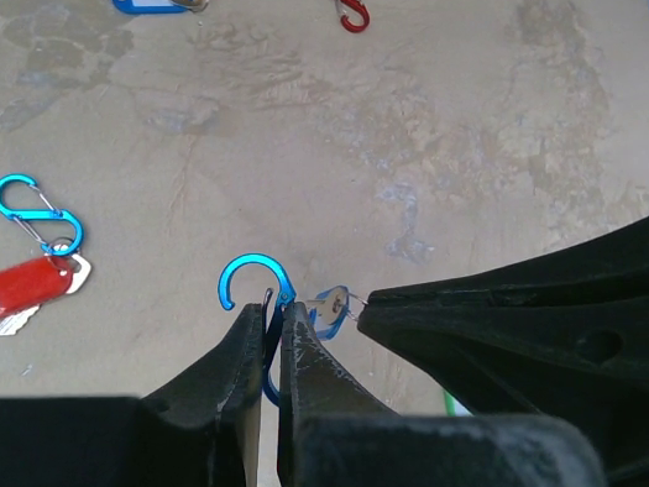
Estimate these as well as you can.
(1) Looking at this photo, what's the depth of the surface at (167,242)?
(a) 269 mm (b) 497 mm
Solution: (a) 269 mm
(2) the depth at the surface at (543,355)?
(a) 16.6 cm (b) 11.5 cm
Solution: (b) 11.5 cm
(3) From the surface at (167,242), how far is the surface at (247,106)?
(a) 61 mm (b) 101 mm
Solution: (b) 101 mm
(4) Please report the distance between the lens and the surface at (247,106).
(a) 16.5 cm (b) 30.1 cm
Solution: (b) 30.1 cm
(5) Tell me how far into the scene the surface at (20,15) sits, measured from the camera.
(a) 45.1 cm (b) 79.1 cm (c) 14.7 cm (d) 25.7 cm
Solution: (d) 25.7 cm
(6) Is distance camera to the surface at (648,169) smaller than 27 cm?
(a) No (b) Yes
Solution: (a) No
